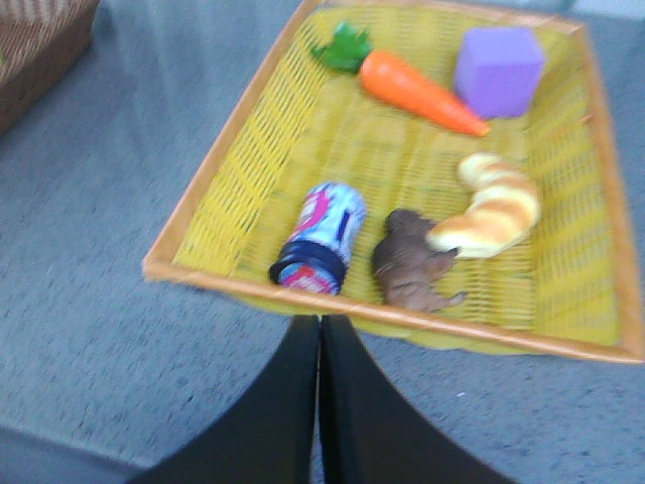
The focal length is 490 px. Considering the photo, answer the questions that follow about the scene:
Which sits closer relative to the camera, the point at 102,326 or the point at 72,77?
the point at 102,326

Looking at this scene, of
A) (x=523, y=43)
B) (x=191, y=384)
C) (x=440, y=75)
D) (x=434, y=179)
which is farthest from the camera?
(x=440, y=75)

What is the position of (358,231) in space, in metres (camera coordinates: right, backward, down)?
(0.029, -0.365, 0.001)

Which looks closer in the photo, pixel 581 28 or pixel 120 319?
pixel 120 319

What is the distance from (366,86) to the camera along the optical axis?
1.648 ft

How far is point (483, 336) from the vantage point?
262 millimetres

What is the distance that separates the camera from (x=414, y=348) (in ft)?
1.11

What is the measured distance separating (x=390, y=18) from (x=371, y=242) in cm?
27.6

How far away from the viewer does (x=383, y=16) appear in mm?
529

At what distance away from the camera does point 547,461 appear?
0.29 m

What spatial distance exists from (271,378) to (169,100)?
494 millimetres

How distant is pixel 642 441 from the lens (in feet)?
0.99

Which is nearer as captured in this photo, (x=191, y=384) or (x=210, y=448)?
(x=210, y=448)

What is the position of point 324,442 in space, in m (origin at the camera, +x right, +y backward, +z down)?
(0.001, -0.096, 0.041)

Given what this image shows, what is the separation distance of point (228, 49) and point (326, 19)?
0.13m

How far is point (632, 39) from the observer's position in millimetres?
619

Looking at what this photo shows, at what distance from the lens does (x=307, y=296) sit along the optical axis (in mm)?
273

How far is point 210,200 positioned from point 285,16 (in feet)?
1.31

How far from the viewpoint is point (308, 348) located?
9.4 cm

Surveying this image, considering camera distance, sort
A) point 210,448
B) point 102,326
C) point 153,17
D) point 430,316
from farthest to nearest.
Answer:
point 153,17 > point 102,326 > point 430,316 > point 210,448

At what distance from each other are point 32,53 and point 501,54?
43.3 cm

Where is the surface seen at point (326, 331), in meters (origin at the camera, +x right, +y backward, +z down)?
(0.001, -0.103, 0.021)

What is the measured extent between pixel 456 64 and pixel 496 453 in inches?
14.58
